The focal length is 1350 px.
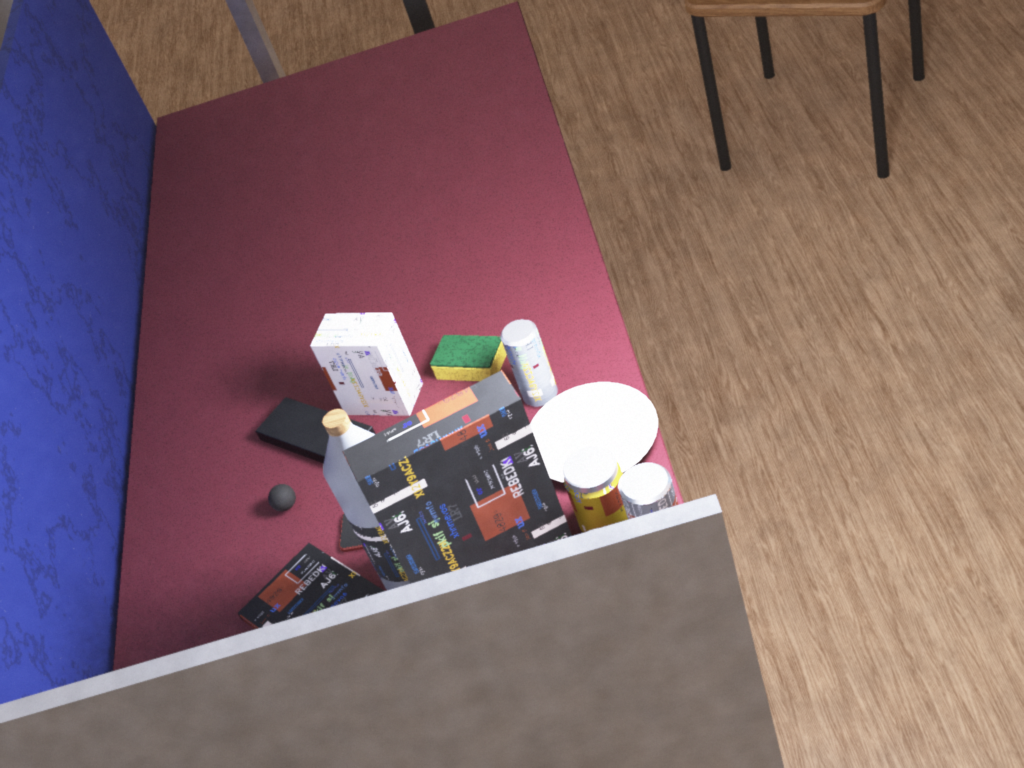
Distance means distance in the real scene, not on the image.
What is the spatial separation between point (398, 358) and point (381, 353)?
0.057 metres

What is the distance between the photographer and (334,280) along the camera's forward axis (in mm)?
2322

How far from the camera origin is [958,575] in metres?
2.329

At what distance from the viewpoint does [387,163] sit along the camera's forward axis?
8.306 feet

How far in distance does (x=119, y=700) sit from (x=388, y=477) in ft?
1.528

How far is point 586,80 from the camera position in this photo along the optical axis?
3715 millimetres

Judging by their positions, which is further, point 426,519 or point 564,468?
point 564,468

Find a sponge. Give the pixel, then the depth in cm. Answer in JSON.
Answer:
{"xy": [468, 357], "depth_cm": 204.0}

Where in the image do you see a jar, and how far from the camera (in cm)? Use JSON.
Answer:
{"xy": [594, 487], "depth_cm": 169.8}

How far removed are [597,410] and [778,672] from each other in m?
0.661

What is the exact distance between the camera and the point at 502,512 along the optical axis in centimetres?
166.2

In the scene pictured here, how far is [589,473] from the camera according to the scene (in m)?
1.710

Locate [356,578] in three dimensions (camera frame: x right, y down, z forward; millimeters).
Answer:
(-210, 262, 1821)

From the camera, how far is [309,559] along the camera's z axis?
186.8cm

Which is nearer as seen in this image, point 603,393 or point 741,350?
point 603,393

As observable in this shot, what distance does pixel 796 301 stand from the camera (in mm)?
2899

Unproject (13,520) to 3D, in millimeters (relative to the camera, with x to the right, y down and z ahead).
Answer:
(-633, 173, 1716)

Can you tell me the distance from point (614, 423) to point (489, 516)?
0.325 meters

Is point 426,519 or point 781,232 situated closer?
point 426,519
